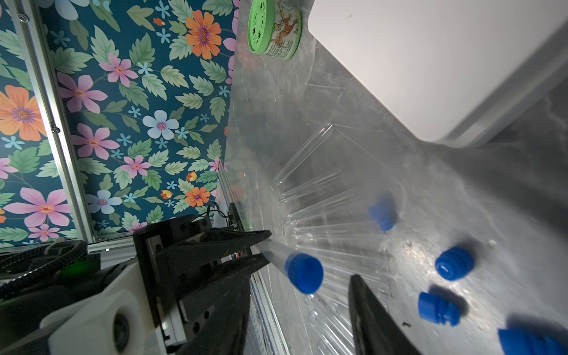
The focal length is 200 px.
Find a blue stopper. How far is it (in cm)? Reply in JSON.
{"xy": [454, 263], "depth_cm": 11.4}
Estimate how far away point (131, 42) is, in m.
0.487
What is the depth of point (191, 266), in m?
0.168
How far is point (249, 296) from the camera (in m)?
0.104
